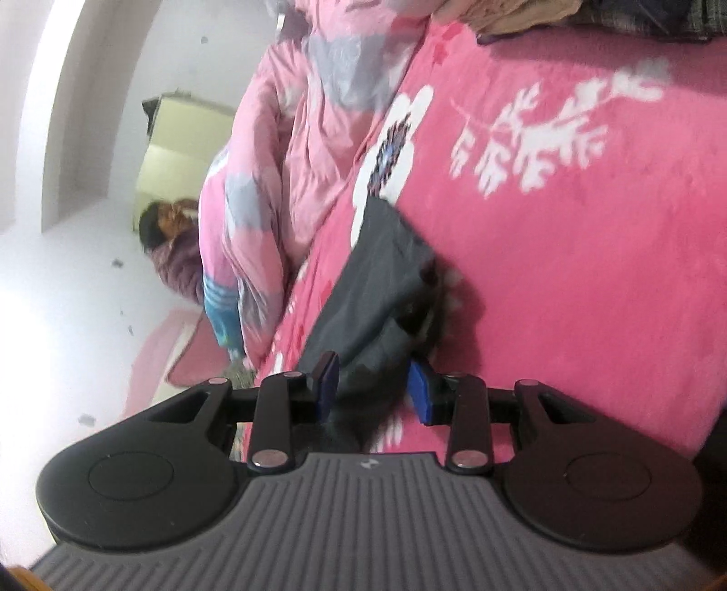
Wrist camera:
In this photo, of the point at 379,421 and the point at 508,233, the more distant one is the point at 379,421.
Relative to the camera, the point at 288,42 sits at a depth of 73.4cm.
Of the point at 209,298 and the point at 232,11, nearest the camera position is the point at 209,298.
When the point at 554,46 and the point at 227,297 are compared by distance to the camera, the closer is the point at 554,46.
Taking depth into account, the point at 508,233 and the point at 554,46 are 12.6cm apart.
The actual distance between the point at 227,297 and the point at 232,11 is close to 246.1cm.
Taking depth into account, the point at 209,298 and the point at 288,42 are 80.0cm apart.
